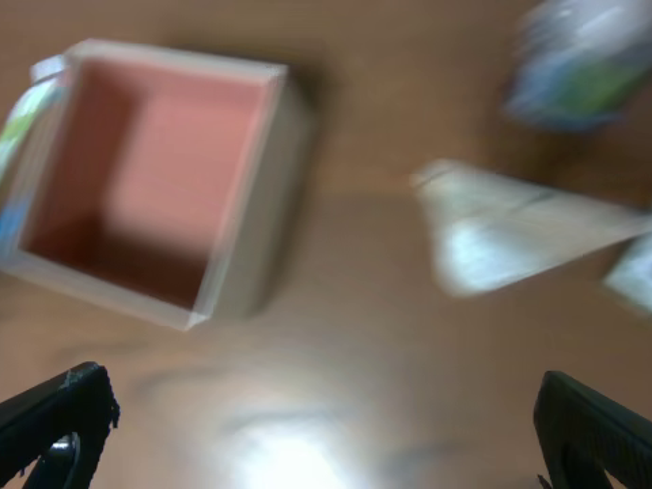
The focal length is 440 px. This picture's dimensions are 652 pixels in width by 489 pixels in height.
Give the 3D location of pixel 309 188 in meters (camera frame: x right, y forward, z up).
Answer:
(-0.015, 0.397, 0.051)

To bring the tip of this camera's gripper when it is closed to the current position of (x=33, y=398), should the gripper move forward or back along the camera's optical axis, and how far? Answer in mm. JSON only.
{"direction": "back", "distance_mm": 22}

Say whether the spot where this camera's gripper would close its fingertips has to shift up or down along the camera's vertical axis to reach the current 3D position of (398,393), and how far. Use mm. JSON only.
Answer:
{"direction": "down", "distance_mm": 84}

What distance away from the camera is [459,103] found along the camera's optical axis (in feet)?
1.246

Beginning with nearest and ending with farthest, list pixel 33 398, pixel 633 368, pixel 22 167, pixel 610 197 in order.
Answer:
pixel 33 398
pixel 633 368
pixel 610 197
pixel 22 167

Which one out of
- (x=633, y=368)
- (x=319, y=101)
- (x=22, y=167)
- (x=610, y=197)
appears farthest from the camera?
(x=22, y=167)

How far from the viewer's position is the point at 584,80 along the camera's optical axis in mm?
273

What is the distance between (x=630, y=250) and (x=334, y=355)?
0.232 m

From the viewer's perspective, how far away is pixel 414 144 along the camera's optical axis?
15.06 inches

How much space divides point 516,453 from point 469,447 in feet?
0.111

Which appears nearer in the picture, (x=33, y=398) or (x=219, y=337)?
(x=33, y=398)

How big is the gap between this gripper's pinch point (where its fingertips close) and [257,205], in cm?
26.4

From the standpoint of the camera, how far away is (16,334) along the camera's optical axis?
0.437 metres

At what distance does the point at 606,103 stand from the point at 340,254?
0.726 feet

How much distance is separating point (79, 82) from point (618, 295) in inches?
18.43

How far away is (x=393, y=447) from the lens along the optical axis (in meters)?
0.347

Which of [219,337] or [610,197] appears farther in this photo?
[219,337]

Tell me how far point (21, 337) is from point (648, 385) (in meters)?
0.551

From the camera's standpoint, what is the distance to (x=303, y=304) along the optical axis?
0.381m

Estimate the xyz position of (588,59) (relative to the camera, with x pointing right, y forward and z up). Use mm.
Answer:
(153, 257, 108)

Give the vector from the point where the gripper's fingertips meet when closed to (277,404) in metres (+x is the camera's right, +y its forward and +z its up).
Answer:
(-0.039, 0.277, -0.100)

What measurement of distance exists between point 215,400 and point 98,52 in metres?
0.312

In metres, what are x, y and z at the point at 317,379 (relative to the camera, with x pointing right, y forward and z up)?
(-0.007, 0.368, -0.113)

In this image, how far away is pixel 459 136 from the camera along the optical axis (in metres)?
0.375

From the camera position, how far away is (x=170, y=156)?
16.92 inches

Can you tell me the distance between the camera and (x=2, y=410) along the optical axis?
0.223 ft

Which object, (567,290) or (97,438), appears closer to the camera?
(97,438)
